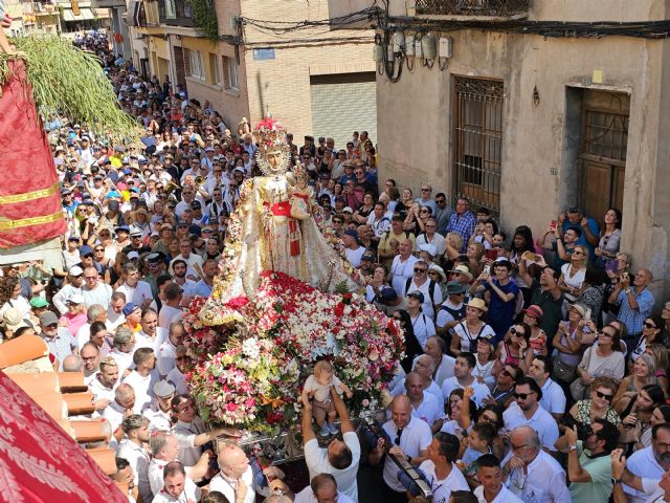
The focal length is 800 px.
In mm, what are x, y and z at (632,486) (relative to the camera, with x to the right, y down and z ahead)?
(1811, 1429, 4863)

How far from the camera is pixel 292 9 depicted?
20.0 metres

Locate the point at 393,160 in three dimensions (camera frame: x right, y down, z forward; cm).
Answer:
(98, -153, 1354)

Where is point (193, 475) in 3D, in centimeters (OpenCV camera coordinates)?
(-98, 154, 552)

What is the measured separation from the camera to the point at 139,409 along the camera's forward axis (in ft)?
21.2

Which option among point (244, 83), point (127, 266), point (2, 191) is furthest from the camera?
point (244, 83)

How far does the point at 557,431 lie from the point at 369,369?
151 centimetres

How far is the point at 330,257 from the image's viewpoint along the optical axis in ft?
22.9

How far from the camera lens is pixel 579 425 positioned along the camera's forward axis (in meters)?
5.66

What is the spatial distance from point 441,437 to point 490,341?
2171mm

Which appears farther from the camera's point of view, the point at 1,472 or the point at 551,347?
the point at 551,347

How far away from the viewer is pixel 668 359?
6.34 metres

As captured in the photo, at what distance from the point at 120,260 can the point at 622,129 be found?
238 inches

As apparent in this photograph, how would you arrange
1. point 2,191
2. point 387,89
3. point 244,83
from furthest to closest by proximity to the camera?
point 244,83
point 387,89
point 2,191

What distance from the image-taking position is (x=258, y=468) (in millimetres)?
5906

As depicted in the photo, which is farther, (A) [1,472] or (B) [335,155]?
(B) [335,155]

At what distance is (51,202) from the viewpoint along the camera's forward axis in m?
5.20

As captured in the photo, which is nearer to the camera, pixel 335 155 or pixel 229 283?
pixel 229 283

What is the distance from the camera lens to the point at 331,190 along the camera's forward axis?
506 inches

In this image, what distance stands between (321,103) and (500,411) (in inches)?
642

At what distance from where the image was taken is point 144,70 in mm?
38531

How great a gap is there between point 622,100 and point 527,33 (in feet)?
5.41

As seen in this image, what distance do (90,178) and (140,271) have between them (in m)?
5.95
